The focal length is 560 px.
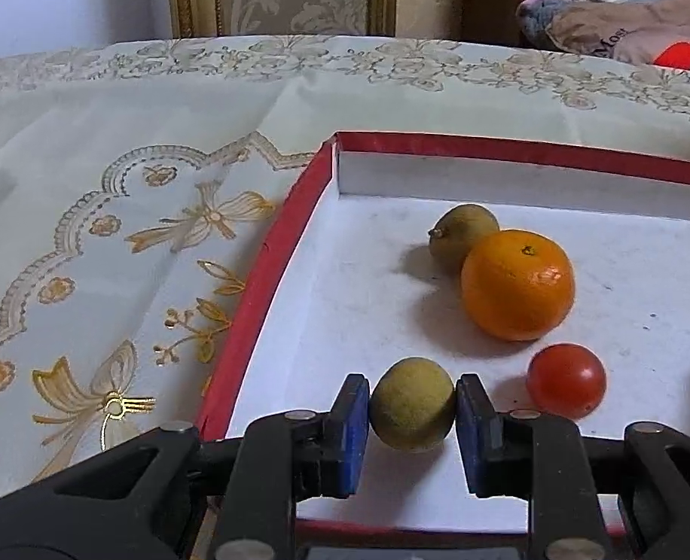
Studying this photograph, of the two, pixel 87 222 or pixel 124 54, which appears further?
pixel 124 54

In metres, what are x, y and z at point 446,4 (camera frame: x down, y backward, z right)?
(-0.583, -1.077, 0.203)

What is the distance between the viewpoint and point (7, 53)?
68.6 centimetres

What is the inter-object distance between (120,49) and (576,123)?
0.463m

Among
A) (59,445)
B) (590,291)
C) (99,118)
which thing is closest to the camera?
(59,445)

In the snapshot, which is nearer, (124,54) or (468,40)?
(124,54)

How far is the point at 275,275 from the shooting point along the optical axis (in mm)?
210

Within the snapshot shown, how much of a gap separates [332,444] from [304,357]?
0.355 feet

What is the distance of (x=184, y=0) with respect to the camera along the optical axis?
73.3 cm

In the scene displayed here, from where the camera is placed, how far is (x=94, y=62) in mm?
507

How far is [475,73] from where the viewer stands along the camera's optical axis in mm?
447

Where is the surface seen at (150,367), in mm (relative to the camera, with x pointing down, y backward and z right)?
(33, -202, -74)

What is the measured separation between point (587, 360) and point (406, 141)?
14.7 centimetres

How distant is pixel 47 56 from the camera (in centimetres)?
54.8

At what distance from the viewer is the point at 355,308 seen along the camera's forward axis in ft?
0.753

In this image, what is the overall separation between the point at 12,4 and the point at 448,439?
0.844 m

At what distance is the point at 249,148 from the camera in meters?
0.326
